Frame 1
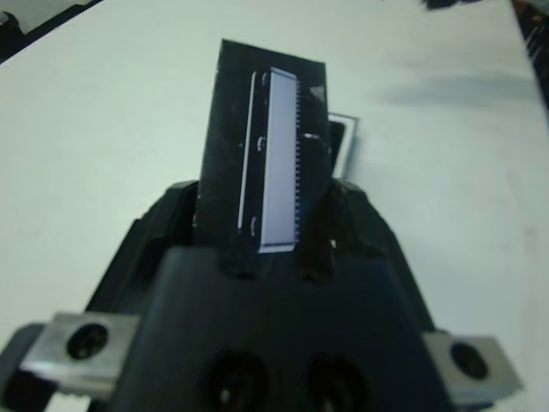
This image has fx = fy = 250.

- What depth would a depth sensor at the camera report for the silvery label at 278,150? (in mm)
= 107
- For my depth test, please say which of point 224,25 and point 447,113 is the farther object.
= point 224,25
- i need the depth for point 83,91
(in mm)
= 377
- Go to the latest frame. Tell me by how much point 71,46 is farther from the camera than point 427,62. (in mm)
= 85
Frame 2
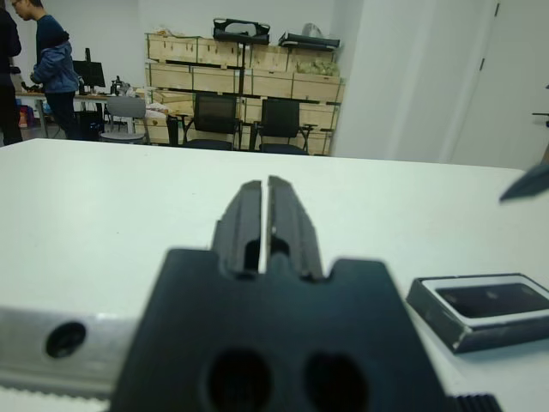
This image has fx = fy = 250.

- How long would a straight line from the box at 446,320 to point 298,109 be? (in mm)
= 3211
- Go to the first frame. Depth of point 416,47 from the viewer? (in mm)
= 384
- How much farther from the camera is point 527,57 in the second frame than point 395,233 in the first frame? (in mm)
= 1936
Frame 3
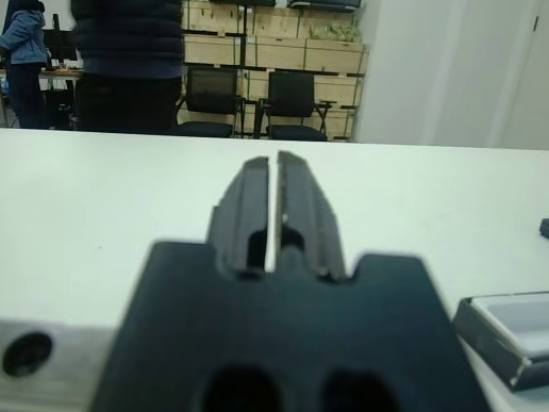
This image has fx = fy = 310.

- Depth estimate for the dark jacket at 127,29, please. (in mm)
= 849
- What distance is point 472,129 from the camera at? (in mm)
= 3090
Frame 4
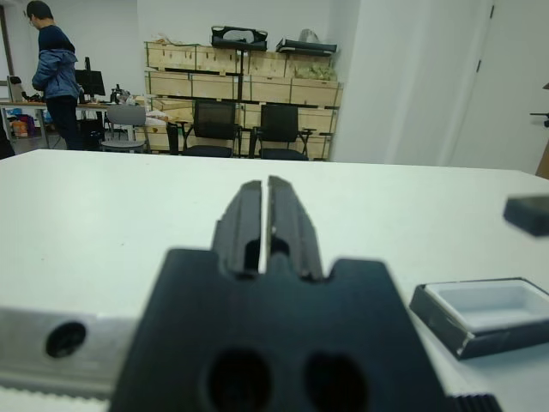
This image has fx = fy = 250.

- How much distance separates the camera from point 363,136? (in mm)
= 3095
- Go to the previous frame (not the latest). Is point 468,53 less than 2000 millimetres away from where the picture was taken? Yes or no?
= no
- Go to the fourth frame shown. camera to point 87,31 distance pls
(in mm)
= 3417
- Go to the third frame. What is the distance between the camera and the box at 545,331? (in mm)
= 214
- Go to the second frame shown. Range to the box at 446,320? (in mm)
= 189
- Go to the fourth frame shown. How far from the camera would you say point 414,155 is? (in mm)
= 3106
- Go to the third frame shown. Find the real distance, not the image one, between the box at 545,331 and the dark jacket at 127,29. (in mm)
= 1047
